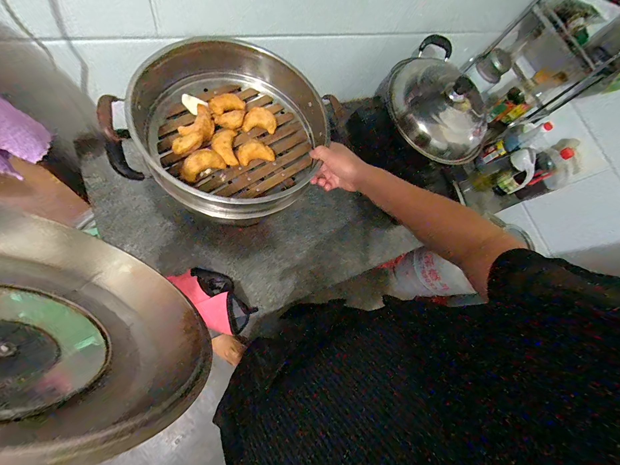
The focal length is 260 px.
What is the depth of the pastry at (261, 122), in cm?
53.4
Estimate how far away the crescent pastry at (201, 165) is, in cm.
48.0
